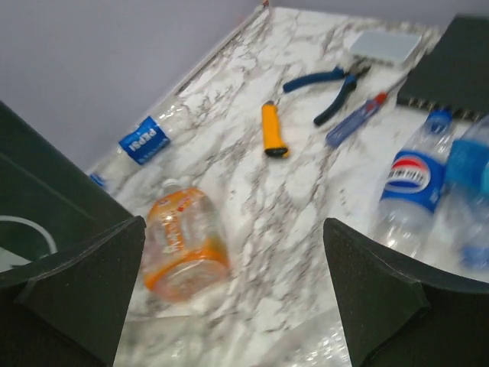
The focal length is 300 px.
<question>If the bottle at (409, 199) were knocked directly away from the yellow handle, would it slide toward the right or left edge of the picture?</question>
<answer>right</answer>
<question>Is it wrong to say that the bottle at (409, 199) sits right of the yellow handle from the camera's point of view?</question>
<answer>no</answer>
